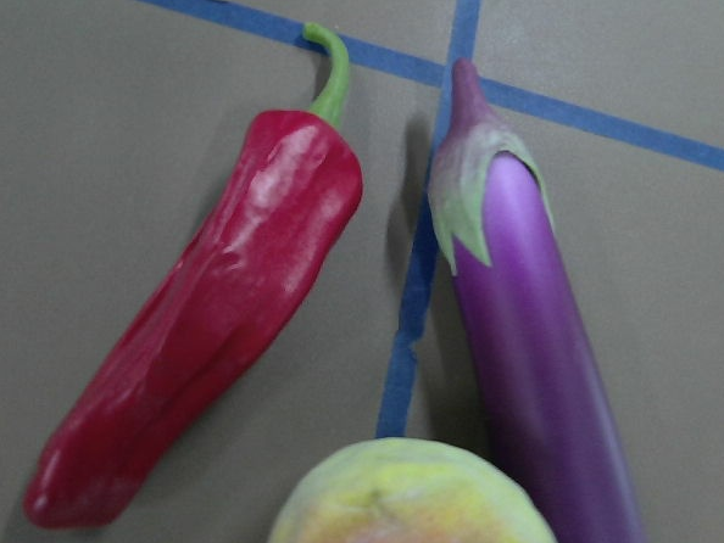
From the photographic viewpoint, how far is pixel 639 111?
0.228m

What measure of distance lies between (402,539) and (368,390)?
0.213 ft

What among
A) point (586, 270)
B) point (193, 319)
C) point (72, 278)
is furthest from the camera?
point (586, 270)

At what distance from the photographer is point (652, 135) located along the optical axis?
0.227 meters

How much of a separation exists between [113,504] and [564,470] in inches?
5.00

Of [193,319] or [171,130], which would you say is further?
[171,130]

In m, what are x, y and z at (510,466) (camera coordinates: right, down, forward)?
(0.044, 0.058, 0.167)

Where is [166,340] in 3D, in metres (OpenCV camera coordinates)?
(-0.054, 0.019, 0.155)

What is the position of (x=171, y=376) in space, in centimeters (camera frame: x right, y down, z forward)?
(-5.2, 2.9, 15.5)

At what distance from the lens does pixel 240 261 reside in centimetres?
15.9

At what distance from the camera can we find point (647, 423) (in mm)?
205

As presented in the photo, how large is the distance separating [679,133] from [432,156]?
0.108m

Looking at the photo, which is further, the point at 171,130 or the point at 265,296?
the point at 171,130

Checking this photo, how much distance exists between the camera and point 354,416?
0.185 metres

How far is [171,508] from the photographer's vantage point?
17.1 centimetres

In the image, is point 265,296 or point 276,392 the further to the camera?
point 276,392

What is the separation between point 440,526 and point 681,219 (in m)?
0.165

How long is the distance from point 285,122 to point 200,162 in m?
0.039

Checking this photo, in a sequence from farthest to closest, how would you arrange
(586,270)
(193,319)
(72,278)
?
(586,270) > (72,278) > (193,319)

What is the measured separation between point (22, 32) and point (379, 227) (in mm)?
137

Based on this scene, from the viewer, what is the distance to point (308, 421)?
18.3 centimetres

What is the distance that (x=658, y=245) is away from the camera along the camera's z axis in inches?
8.62

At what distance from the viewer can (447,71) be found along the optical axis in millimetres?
215
